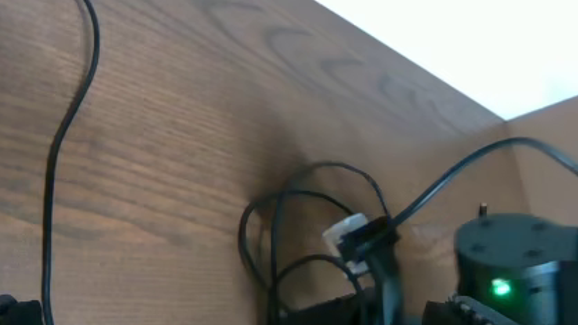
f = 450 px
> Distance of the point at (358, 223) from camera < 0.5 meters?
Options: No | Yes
Yes
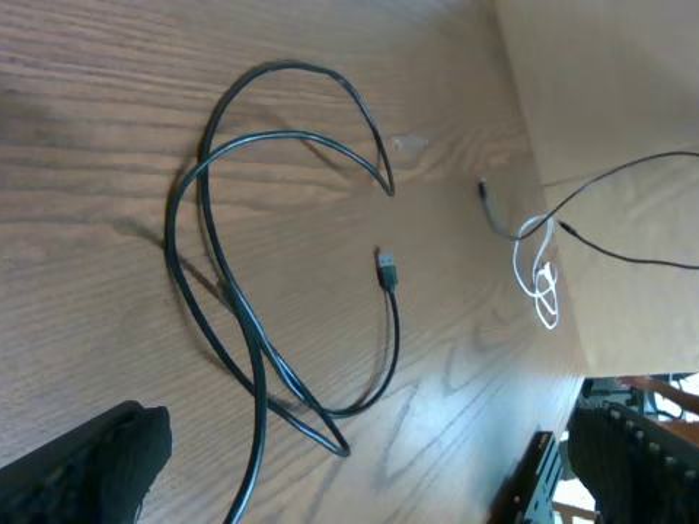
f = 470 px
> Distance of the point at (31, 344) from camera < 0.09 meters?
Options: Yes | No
No
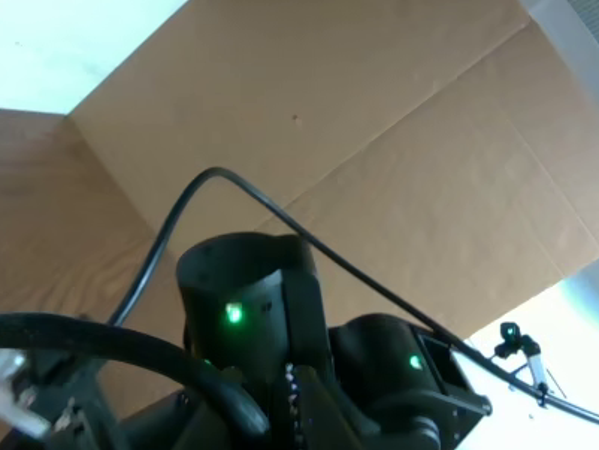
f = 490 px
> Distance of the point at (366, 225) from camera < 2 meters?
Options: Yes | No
Yes
